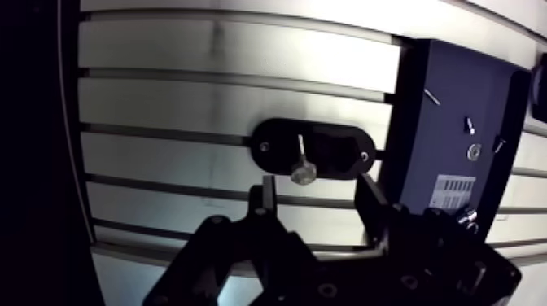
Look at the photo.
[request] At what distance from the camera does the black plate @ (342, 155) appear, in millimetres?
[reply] 245 mm
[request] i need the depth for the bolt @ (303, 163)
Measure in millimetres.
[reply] 207 mm
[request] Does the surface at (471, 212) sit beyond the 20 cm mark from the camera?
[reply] yes
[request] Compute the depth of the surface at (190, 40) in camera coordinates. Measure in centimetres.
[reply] 22.6 cm
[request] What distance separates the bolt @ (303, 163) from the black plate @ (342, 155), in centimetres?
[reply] 5.3 cm
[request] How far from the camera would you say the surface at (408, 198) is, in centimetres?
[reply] 26.5 cm
